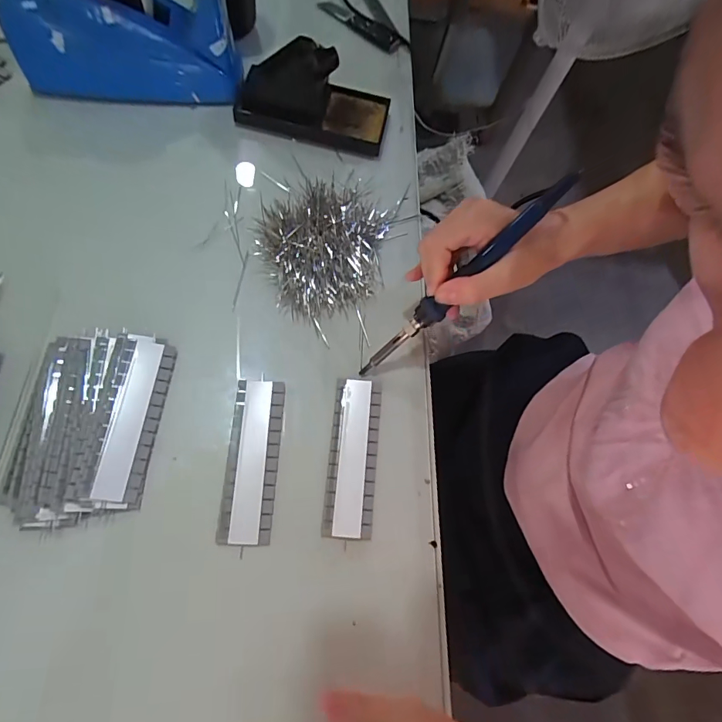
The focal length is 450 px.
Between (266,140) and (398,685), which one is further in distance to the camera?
(266,140)

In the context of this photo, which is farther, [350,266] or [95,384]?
[350,266]

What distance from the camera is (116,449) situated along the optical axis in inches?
13.10

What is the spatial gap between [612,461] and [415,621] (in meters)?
0.185

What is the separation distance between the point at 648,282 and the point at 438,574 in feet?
1.322

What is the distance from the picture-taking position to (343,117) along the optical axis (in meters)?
0.515

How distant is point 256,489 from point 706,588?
0.948 feet

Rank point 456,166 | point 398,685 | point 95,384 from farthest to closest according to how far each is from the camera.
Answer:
point 456,166
point 95,384
point 398,685

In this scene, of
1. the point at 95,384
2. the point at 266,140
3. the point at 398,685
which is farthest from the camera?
the point at 266,140

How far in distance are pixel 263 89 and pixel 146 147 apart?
136mm

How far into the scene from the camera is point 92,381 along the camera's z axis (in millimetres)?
347

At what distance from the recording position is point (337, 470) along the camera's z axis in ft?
1.182

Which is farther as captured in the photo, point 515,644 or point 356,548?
point 515,644

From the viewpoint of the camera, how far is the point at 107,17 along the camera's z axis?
1.304ft

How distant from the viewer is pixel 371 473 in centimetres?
36.5

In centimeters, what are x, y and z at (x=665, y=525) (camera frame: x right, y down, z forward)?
(18.8, 10.2, 28.5)

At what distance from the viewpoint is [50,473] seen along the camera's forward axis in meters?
0.317

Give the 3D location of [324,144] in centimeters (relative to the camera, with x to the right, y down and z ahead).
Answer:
(-4.0, -23.8, 48.8)

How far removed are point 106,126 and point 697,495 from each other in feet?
1.919

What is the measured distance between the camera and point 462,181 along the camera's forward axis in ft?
3.300

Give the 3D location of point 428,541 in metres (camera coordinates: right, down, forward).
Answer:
(0.053, 0.141, 0.355)

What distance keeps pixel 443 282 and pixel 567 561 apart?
0.890 ft

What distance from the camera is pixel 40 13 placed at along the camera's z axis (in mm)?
380
